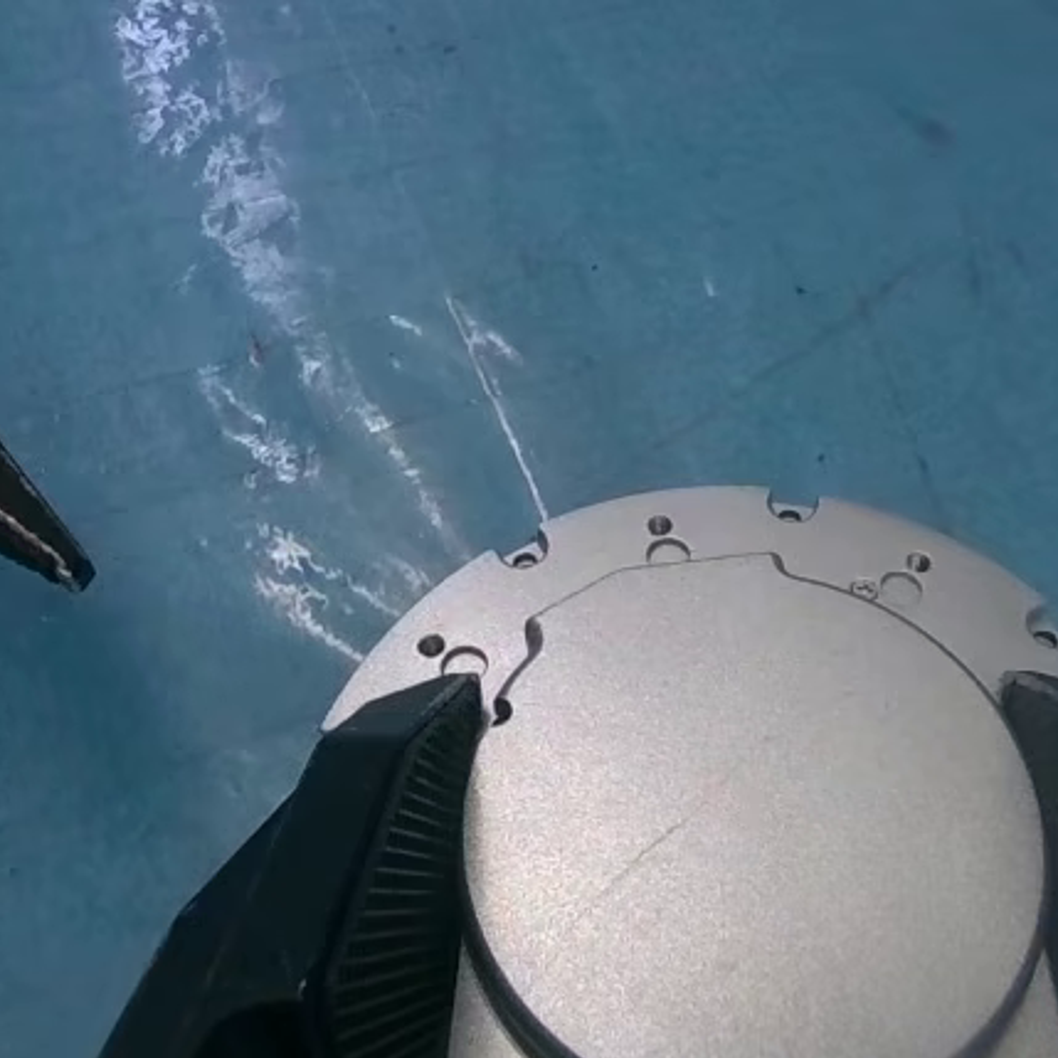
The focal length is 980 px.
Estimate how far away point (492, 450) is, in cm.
16.3
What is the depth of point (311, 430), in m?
0.161
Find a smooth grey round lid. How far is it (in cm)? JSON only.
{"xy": [753, 827], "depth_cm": 9.1}
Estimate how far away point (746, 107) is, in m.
0.194
